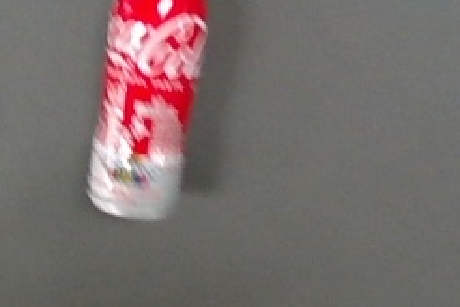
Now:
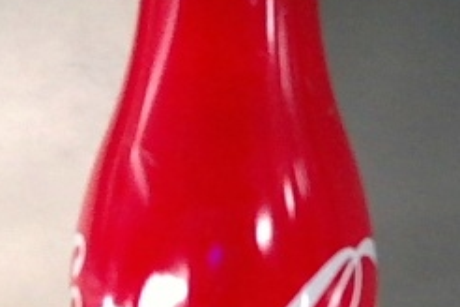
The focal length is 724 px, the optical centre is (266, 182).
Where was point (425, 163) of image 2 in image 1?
out of view
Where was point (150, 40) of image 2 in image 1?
moved
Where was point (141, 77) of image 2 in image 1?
moved
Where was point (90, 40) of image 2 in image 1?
out of view
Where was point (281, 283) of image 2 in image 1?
moved
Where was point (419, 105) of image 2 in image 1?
out of view
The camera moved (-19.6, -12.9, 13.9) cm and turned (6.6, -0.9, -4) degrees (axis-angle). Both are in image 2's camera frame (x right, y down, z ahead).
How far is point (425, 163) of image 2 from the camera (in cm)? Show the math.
In image 1: out of view, so can't triangulate
Estimated depth ≈ 27.5 cm
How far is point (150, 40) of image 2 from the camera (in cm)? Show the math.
In image 1: it moved, so can't triangulate
Estimated depth ≈ 9.9 cm
